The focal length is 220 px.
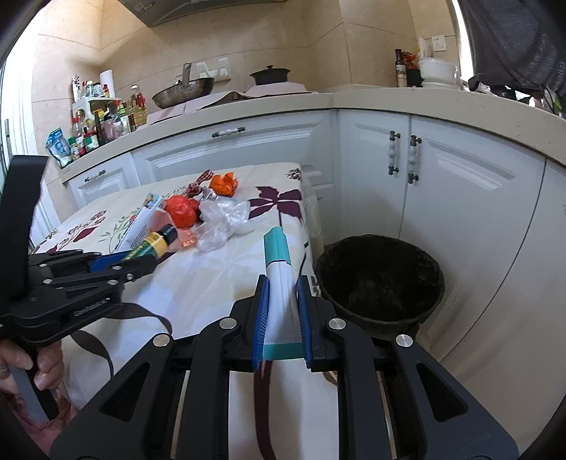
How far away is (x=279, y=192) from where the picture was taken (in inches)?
13.58

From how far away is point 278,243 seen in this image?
0.144 m

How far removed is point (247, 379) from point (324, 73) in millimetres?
1266

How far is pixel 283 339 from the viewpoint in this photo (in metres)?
0.090

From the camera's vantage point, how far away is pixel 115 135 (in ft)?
2.229

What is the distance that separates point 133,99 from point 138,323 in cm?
117.0

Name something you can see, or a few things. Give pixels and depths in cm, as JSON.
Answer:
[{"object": "white cabinets", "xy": [442, 184], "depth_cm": 37.3}, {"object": "black bin", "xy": [380, 280], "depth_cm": 51.7}]

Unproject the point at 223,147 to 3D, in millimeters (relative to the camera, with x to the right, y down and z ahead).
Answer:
(-220, -294, 733)

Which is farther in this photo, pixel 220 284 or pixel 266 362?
pixel 220 284

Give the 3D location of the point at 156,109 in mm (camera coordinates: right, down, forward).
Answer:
(-686, -641, 903)

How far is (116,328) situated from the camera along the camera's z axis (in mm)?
139

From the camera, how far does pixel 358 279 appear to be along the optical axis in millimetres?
532

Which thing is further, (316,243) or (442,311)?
(316,243)

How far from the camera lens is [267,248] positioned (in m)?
0.144

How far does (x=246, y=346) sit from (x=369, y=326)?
302mm

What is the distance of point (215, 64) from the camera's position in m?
0.917

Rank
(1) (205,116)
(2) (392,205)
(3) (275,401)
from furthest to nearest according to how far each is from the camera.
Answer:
1. (1) (205,116)
2. (2) (392,205)
3. (3) (275,401)

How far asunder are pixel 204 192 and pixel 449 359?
706 mm
